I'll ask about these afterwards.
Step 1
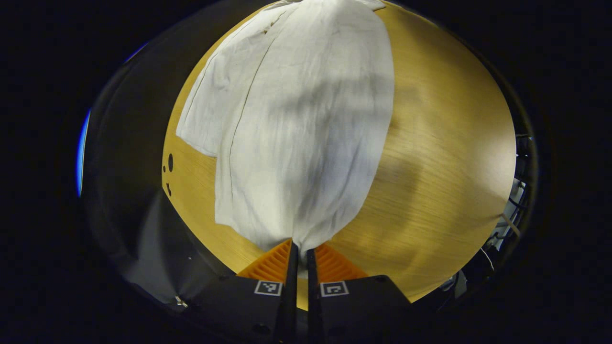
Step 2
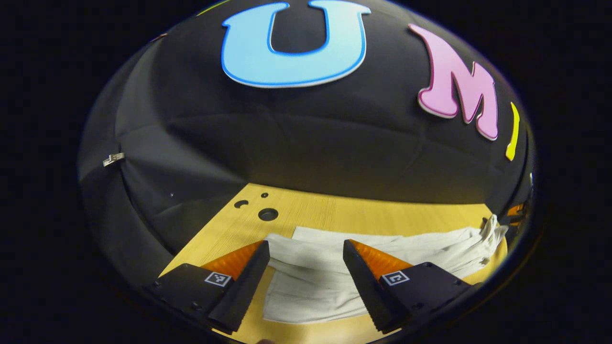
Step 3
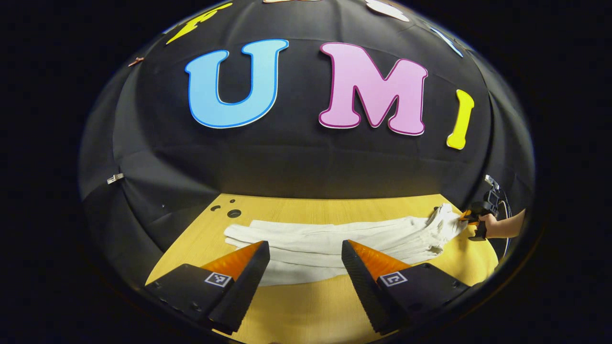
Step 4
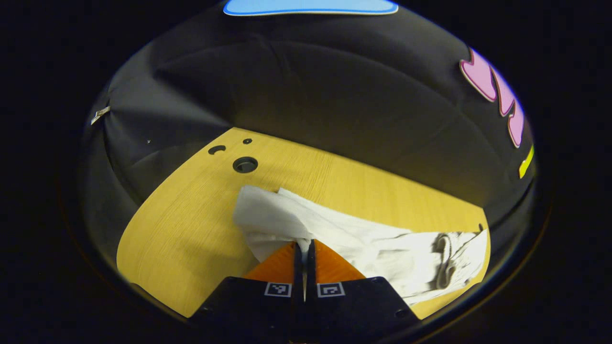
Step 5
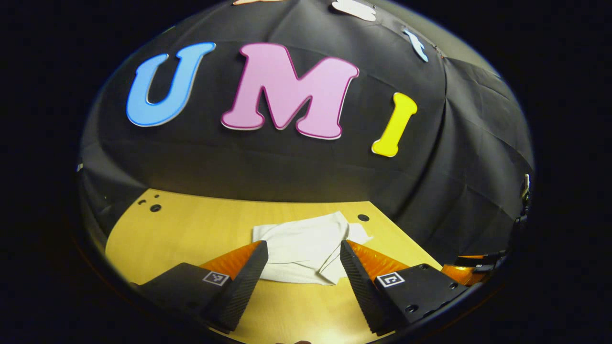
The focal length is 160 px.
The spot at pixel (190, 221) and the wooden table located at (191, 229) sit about 4 cm from each other.
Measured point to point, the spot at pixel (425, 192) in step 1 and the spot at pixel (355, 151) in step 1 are 7 cm apart.
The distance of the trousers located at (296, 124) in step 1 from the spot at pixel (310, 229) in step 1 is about 10 cm.
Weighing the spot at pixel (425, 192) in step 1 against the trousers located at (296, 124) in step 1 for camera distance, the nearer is the spot at pixel (425, 192) in step 1.
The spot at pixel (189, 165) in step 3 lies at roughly 50 cm from the camera.
